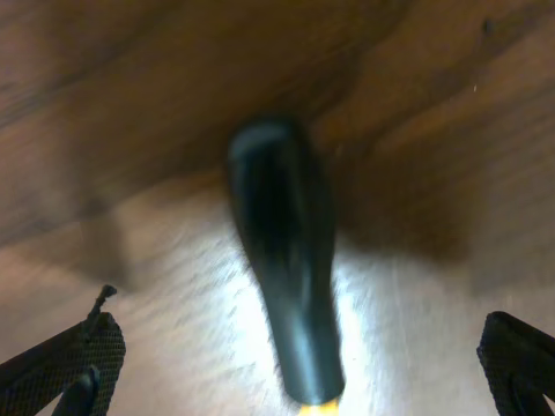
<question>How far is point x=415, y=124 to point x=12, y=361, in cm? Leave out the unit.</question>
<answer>9.7</answer>
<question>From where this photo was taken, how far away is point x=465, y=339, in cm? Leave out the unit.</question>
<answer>10.7</answer>
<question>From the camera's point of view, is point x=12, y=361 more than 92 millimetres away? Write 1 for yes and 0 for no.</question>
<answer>0</answer>
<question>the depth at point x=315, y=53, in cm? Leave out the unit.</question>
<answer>8.6</answer>
